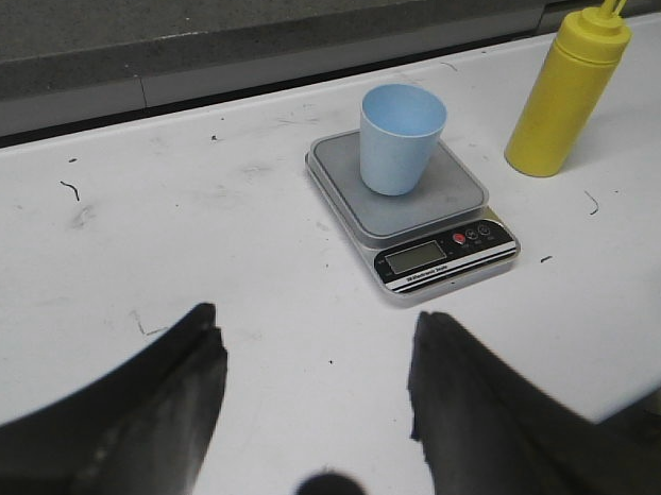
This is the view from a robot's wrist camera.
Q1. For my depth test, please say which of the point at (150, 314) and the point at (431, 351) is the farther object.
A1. The point at (150, 314)

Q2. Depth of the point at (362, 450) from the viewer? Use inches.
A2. 15.0 in

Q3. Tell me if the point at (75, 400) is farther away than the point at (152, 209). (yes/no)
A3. No

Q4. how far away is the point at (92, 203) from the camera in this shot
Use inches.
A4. 20.1 in

